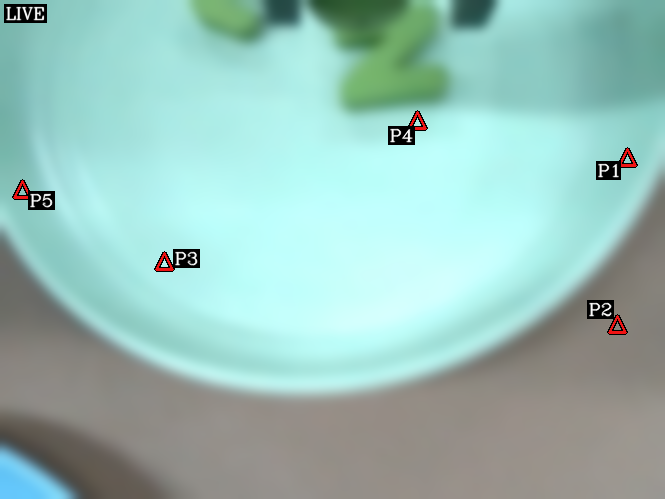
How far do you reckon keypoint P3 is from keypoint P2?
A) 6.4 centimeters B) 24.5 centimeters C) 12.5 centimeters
C)
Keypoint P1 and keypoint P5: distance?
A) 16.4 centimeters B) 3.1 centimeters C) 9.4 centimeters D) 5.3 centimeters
A)
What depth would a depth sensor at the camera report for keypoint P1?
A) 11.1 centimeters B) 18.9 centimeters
B)
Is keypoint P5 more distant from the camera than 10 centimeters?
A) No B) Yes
B)
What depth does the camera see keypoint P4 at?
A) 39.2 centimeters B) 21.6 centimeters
B)
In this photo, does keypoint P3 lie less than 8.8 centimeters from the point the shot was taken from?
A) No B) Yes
A)
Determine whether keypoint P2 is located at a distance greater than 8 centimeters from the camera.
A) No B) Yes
B)
